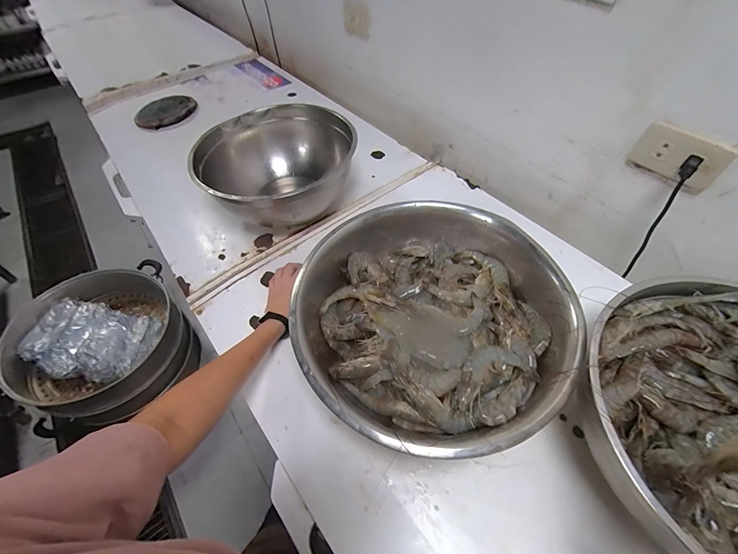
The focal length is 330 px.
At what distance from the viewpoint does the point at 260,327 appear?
0.530m

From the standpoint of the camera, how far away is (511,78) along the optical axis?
741 mm

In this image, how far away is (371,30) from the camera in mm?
1022

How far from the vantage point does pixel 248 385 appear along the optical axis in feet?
1.745

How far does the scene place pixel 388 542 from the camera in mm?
407

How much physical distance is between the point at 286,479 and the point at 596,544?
387 millimetres

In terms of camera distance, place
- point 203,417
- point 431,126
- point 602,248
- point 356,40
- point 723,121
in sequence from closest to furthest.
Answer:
1. point 203,417
2. point 723,121
3. point 602,248
4. point 431,126
5. point 356,40

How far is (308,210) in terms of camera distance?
0.664 metres

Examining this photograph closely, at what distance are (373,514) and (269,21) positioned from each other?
5.847 ft

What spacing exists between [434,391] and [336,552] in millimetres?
230

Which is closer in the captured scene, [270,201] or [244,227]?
[270,201]

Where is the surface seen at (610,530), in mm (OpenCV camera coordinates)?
(289, 303, 399)

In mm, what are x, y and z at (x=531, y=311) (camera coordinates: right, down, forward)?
(237, 51, 486)

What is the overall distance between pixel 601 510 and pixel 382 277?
1.336 feet

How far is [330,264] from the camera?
1.797 feet

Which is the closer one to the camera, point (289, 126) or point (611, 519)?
point (611, 519)

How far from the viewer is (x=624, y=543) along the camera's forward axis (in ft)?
1.286

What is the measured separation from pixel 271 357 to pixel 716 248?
0.772 meters

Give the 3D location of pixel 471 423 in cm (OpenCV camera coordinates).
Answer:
(12.0, 17.2, 39.1)

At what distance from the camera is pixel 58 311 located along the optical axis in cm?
131.3

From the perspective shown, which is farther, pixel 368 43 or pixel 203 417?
pixel 368 43

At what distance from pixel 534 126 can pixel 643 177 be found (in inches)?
9.56

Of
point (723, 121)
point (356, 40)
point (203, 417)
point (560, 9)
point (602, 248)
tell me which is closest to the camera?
point (203, 417)
